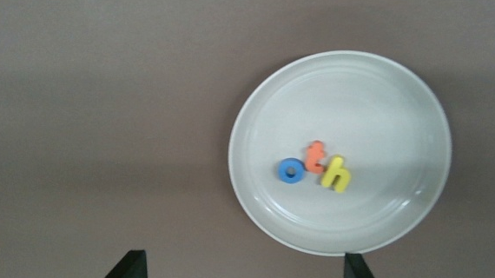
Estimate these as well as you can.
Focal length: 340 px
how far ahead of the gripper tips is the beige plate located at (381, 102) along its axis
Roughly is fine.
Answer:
approximately 15cm
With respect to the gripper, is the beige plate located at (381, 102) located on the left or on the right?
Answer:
right
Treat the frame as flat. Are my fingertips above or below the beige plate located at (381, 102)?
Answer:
below
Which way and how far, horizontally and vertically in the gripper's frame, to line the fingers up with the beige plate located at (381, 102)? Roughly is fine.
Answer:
11cm right / 8cm up
